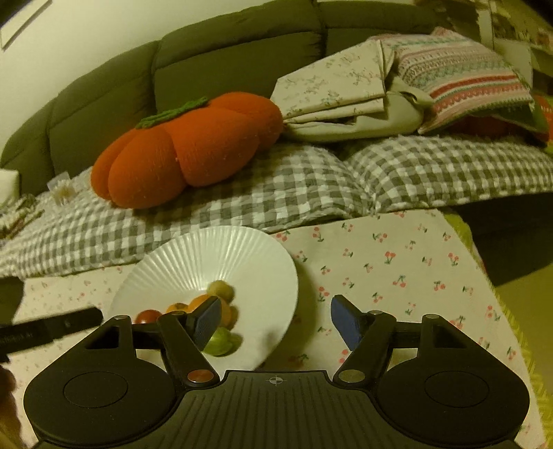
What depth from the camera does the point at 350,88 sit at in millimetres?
411

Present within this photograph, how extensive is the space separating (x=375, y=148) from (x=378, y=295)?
0.945 ft

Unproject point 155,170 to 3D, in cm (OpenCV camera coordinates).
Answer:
(-16.5, -9.3, 31.2)

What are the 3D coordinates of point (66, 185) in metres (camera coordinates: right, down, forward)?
(-0.565, -0.142, 0.506)

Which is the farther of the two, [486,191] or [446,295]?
[486,191]

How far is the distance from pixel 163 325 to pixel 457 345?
10.1cm

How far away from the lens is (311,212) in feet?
1.048

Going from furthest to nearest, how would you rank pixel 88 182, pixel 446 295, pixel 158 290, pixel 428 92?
pixel 88 182 > pixel 428 92 > pixel 158 290 > pixel 446 295

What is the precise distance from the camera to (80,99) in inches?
27.56

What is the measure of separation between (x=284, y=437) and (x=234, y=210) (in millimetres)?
327

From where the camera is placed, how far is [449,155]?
1.129 feet

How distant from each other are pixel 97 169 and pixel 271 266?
0.343 metres

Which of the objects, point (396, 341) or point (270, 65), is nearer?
point (396, 341)

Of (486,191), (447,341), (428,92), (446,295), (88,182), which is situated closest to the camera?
(447,341)

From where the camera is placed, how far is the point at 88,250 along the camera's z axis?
0.358 m

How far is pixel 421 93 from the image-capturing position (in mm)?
344

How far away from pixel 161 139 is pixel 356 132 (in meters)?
0.332

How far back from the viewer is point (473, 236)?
38.8 cm

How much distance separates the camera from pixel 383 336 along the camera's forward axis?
7.5 centimetres

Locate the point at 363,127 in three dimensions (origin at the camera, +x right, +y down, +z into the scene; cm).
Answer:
(15.4, -20.0, 41.4)

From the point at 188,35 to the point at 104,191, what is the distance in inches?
27.51

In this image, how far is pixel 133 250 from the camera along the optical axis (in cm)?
35.0
